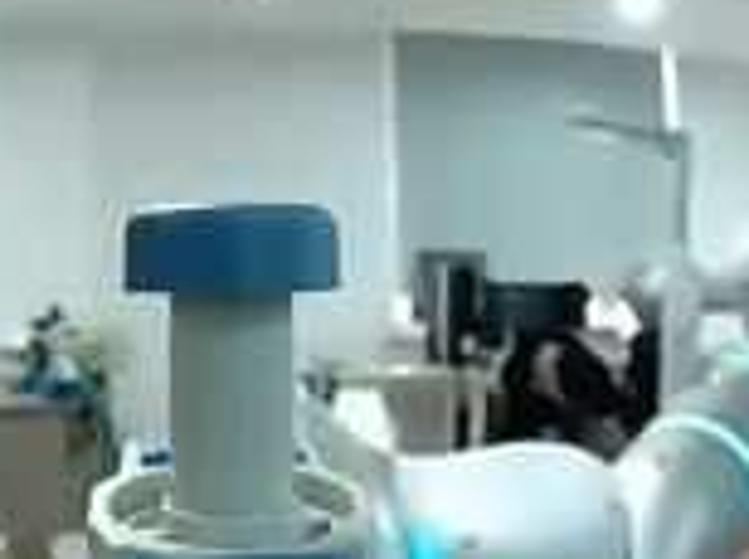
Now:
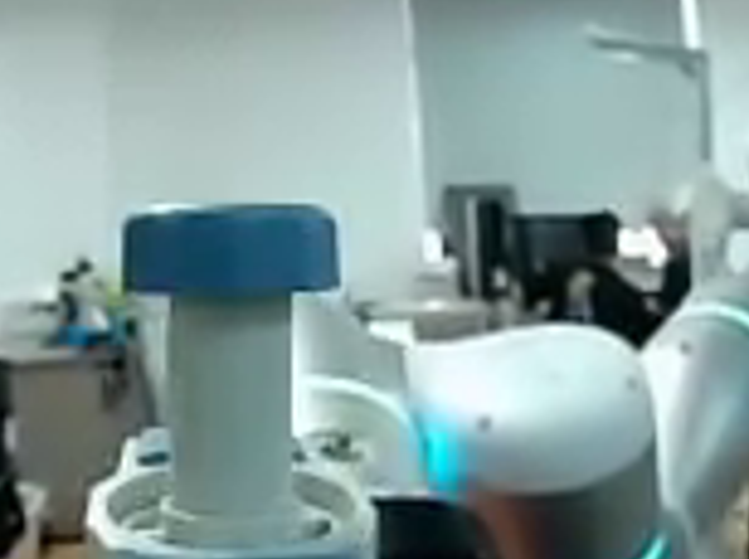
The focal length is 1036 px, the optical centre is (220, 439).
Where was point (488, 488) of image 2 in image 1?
out of view
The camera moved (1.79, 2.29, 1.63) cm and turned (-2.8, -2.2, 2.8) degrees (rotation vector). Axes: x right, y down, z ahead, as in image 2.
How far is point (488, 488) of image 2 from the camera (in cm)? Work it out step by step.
Match in image 1: out of view, so can't triangulate
Depth: about 42.0 cm
